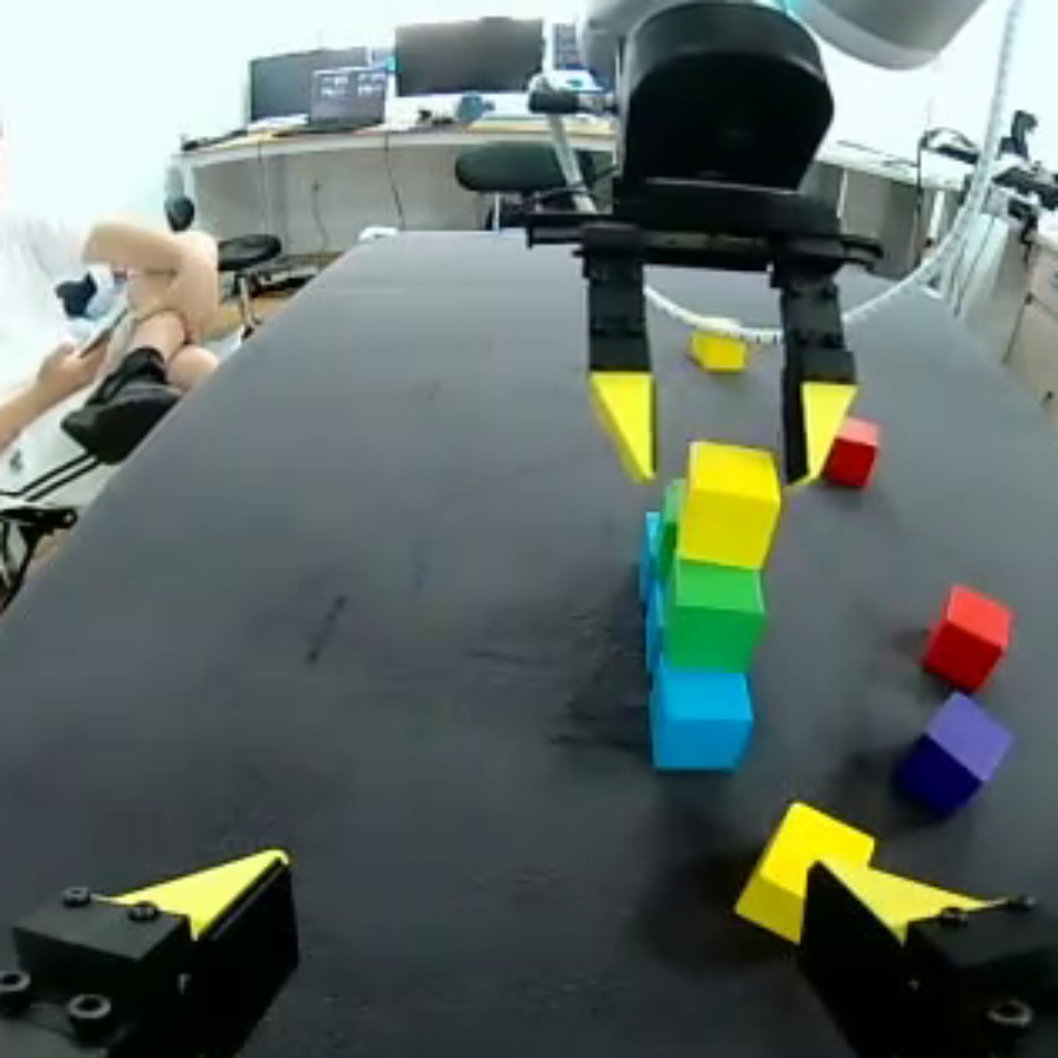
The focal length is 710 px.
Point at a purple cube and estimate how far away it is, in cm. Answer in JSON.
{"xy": [962, 744], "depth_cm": 22.0}
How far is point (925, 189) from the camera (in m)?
2.110
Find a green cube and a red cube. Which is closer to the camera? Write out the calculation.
Green cube: at (718, 600), depth ≈ 22.4 cm
Red cube: at (969, 641), depth ≈ 26.4 cm
Comparison: 22.4 < 26.4
Closer to the camera: green cube
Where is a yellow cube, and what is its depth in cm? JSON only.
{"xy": [731, 490], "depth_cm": 21.9}
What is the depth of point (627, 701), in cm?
27.1
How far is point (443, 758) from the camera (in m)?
0.250
